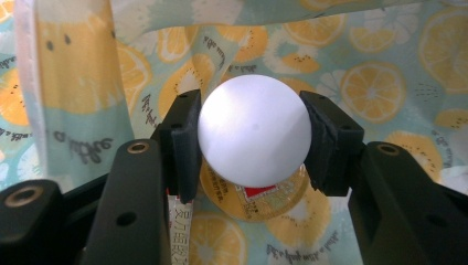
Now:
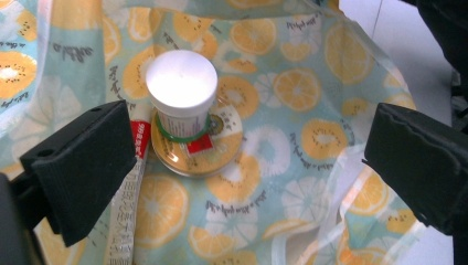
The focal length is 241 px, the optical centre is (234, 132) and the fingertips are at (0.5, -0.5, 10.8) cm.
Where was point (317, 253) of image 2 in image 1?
out of view
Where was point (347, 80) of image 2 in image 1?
[455, 87]
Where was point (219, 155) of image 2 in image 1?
[283, 196]
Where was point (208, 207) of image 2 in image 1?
[269, 252]
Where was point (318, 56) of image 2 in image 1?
[407, 48]
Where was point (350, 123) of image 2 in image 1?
[447, 137]
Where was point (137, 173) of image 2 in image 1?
[186, 223]
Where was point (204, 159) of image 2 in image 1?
[266, 203]
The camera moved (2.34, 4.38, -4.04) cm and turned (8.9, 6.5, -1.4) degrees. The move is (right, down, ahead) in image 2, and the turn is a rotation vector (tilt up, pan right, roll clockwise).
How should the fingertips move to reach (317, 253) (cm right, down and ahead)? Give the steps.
Same point in image 1: out of view, so can't triangulate
Depth ≈ 17.8 cm
Right of the camera = (x - centre x) × depth / focal length = (317 - 234) × 17.8 / 241 = 6.1 cm
Down from the camera = (y - centre y) × depth / focal length = (253 - 132) × 17.8 / 241 = 8.9 cm
From the fingertips = (right, down, depth) - fingertips = (6.1, 8.9, 17.8) - (0.5, -0.5, 10.8) = (5.6, 9.4, 7.0) cm
Between the fingers? no
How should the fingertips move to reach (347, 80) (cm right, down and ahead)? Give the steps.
Same point in image 1: (455, 87)
Lens distortion: small
Without the rotation = (455, 87) rotated by (-8.9, -6.5, 1.4) degrees = (407, 132)
Shift in x = 407 - 347 = 60 px
Pixels from centre = 407 - 234 = 173 px
Depth = (focal length × move right - pixels from centre × move ahead) / shift = (241 × 2.34 - 173 × (-4.04)) / 60 = (563.94 - (-698.92)) / 60 = 1262.86 / 60 = 21.0 cm
Right of the camera ≈ 10.0 cm
Down from the camera ≈ -4.6 cm
From the fingertips = (right, down, depth) - fingertips = (10.0, -4.6, 21.0) - (0.5, -0.5, 10.8) = (9.5, -4.1, 10.2) cm
Between the fingers? no
